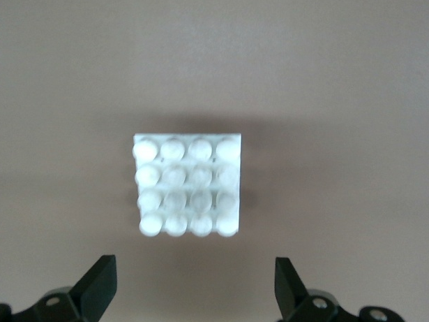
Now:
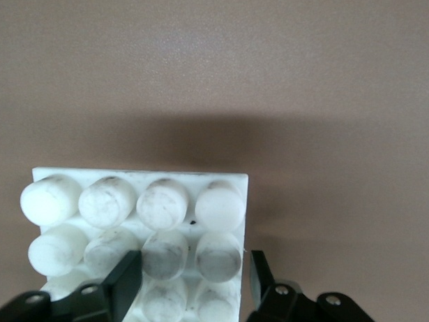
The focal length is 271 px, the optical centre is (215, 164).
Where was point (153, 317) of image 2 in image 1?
[199, 204]
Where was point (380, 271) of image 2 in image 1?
[313, 188]
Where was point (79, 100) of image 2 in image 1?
[161, 99]
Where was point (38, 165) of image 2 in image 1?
[139, 132]
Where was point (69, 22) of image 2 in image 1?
[158, 61]
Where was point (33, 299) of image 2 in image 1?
on the gripper
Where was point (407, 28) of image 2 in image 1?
[321, 65]
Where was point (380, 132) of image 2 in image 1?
[310, 115]
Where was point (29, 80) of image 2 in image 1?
[137, 89]
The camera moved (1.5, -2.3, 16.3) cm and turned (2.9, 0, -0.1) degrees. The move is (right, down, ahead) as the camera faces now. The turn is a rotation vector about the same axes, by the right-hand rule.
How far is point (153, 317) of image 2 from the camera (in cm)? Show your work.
In image 1: (199, 204)
Lens distortion: small
Without the rotation = (199, 204) rotated by (-2.9, 0, 0.1) degrees = (199, 218)
Disparity in y = 218 - 317 = -99 px
Pixels from centre = 218 - 164 = 54 px
Depth = (focal length * move down - pixels from centre * move ahead) / disparity = (271 * (-2.3) - 54 * 16.3) / (-99) = (-623.3 - 880.2) / (-99) = -1503.5 / (-99) = 15.2 cm
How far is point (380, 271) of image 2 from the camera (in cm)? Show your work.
In image 1: (313, 188)
Lens distortion: small
Without the rotation = (313, 188) rotated by (-2.9, 0, 0.1) degrees = (314, 202)
Disparity in y = 202 - 271 = -69 px
Pixels from centre = 202 - 164 = 38 px
Depth = (focal length * move down - pixels from centre * move ahead) / disparity = (271 * (-2.3) - 38 * 16.3) / (-69) = (-623.3 - 619.4) / (-69) = -1242.7 / (-69) = 18.0 cm
